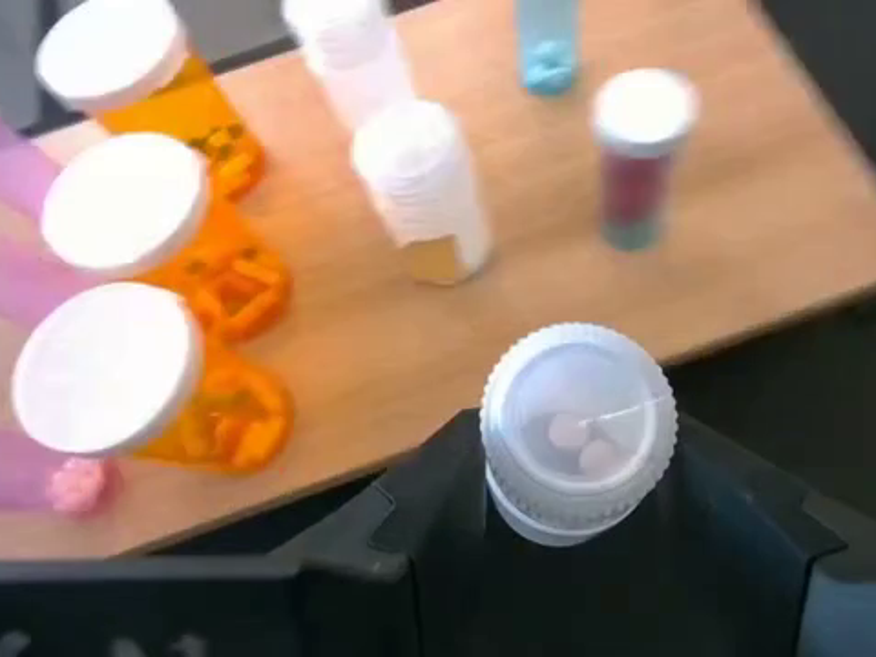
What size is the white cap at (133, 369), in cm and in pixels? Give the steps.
Physical span ≈ 4.8 cm
Opposite edges: (15, 369), (201, 369)
Span in the image = 201 − 15 = 186 px
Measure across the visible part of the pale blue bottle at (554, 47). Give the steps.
Physical span ≈ 2.1 cm
Opposite edges: (521, 47), (575, 47)
Span in the image = 575 − 521 = 54 px
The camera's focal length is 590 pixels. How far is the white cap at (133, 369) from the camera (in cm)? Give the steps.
Distance = focal length × physical span / span in the image = 590 × 4.8 / 186 = 15.2 cm
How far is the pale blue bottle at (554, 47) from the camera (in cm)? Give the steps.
Distance = focal length × physical span / span in the image = 590 × 2.1 / 54 = 22.9 cm
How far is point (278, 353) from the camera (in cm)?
21.5
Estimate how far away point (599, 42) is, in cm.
25.4
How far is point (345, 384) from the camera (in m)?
0.209
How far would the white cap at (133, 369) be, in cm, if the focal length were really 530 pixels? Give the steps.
Distance = focal length × physical span / span in the image = 530 × 4.8 / 186 = 13.7 cm
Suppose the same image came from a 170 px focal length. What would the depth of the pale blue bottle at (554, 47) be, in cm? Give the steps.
Distance = focal length × physical span / span in the image = 170 × 2.1 / 54 = 6.6 cm
